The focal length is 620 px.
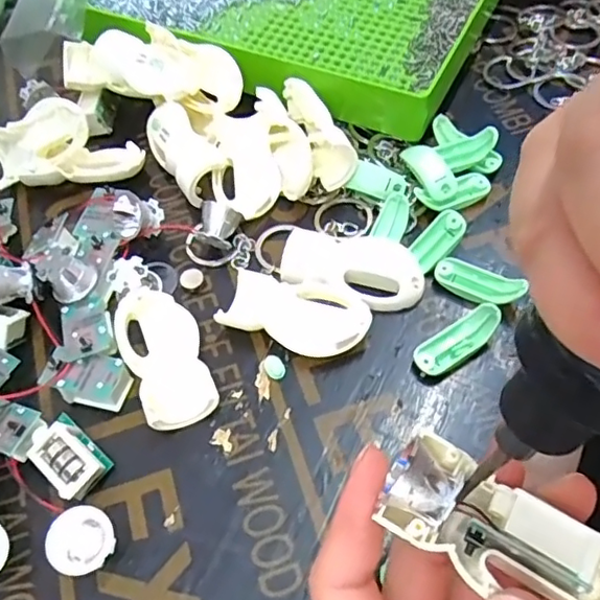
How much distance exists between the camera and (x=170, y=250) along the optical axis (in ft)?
1.038

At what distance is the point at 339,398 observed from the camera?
0.878ft

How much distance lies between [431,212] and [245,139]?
0.107 metres

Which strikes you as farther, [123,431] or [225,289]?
[225,289]

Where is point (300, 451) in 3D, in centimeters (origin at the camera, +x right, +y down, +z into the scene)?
(0.0, 6.3, 25.6)

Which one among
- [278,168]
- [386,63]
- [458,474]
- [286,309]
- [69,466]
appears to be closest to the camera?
[458,474]

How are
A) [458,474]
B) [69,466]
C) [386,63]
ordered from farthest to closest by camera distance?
[386,63]
[69,466]
[458,474]

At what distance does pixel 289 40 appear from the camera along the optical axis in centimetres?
38.0

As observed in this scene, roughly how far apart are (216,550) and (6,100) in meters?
0.305

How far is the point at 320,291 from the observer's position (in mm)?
284

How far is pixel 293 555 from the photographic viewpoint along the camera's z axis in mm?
234

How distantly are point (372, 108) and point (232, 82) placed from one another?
77mm

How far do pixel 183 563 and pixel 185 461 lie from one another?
0.040 meters

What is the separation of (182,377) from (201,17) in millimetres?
251

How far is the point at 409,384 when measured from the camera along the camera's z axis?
0.879 feet

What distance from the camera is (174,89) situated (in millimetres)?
333

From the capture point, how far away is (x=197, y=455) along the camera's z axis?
0.258 metres

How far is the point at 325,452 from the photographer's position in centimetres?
25.4

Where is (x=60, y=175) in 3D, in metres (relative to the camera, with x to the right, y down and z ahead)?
(-0.129, -0.067, 0.331)

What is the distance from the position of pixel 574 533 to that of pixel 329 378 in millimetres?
129

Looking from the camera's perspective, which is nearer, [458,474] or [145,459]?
[458,474]

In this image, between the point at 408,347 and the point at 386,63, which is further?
the point at 386,63

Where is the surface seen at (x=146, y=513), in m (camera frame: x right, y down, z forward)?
(-0.061, 0.085, 0.246)
